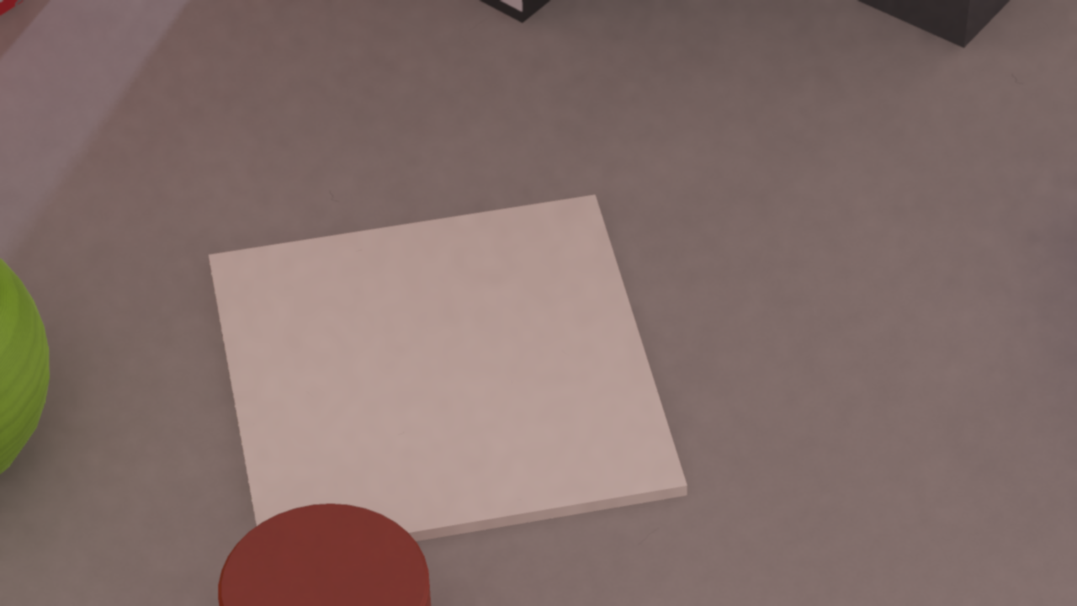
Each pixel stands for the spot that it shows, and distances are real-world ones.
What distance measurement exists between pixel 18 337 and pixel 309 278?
0.326 feet

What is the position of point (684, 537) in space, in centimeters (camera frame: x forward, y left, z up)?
(71.0, -3.6, -5.8)

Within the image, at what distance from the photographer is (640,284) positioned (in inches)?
30.30

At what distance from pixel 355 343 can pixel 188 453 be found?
2.10 inches

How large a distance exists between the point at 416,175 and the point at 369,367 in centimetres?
7.6

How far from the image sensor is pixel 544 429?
0.730 m

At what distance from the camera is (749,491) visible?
2.360 ft

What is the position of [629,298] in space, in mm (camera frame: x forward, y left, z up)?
(766, -24, 1)

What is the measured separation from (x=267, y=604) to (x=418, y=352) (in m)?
0.121

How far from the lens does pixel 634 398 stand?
0.736 meters

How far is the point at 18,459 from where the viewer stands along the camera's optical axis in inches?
28.77

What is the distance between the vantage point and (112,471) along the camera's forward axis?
0.727 metres

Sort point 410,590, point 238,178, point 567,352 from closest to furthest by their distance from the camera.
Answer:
point 410,590 < point 567,352 < point 238,178

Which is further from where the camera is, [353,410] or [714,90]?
[714,90]

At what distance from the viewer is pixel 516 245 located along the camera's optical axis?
0.775 metres

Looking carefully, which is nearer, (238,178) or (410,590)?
(410,590)

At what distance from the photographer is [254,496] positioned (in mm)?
716

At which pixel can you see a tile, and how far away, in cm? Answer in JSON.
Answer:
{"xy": [445, 372], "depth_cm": 74.4}
